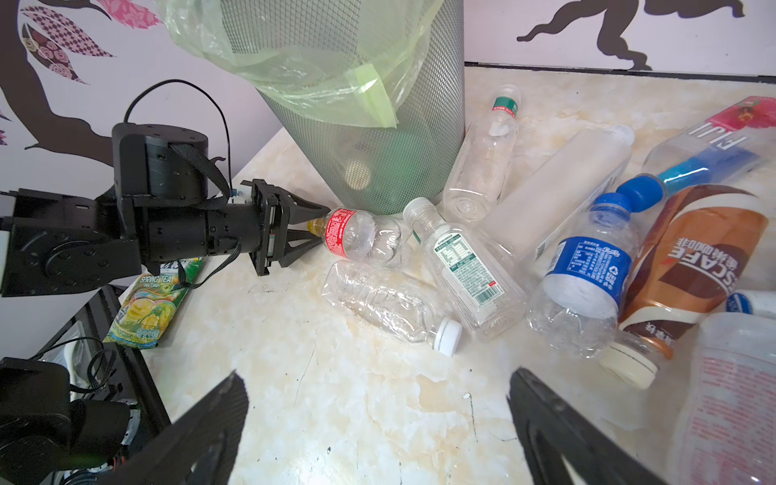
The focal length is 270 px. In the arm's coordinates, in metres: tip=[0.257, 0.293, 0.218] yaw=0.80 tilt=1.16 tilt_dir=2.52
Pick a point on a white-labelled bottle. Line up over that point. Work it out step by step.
White-labelled bottle: at (486, 295)
Going straight down, the gripper lands at: (447, 429)
Error right in the image ≈ 0.056 m
Error up in the image ≈ 0.085 m
Image right, in the arm's axes = (cos(yaw), sin(yaw)) = (cos(0.80), sin(0.80)) = (0.697, 0.717)
Image up, in the arm's axes = (-sin(yaw), cos(yaw)) = (-0.717, 0.697)
Move = error right × image right + error up × image up = 0.056 × (0.697, 0.717) + 0.085 × (-0.717, 0.697) = (-0.022, 0.099) m
Target = tip + move = (0.257, 0.293) + (-0.022, 0.099) = (0.235, 0.392) m
Length of the move = √((-0.022)² + 0.099²) = 0.101 m
Lined up already (within 0.02 m)? 0.101 ≥ 0.02, so no
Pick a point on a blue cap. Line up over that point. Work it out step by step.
Blue cap: at (642, 189)
Going straight down, the gripper lands at: (447, 429)
Error right in the image ≈ 0.222 m
Error up in the image ≈ 0.169 m
Image right, in the arm's axes = (cos(yaw), sin(yaw)) = (cos(0.80), sin(0.80)) = (0.697, 0.717)
Image up, in the arm's axes = (-sin(yaw), cos(yaw)) = (-0.717, 0.697)
Move = error right × image right + error up × image up = 0.222 × (0.697, 0.717) + 0.169 × (-0.717, 0.697) = (0.034, 0.277) m
Target = tip + move = (0.257, 0.293) + (0.034, 0.277) = (0.291, 0.570) m
Length of the move = √(0.034² + 0.277²) = 0.279 m
Lined up already (within 0.02 m)? 0.279 ≥ 0.02, so no
